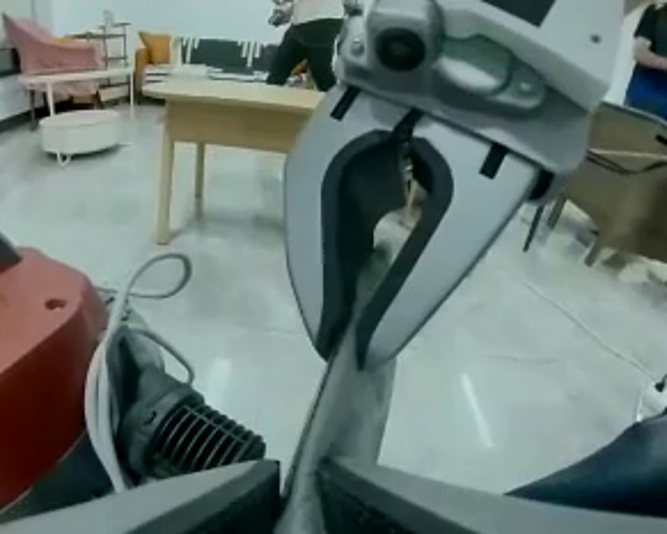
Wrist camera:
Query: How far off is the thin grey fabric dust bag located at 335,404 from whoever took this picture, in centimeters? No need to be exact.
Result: 11 centimeters.
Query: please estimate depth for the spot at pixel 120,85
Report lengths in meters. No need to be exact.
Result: 2.88 meters.
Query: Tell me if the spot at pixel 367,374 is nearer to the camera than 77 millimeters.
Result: No.
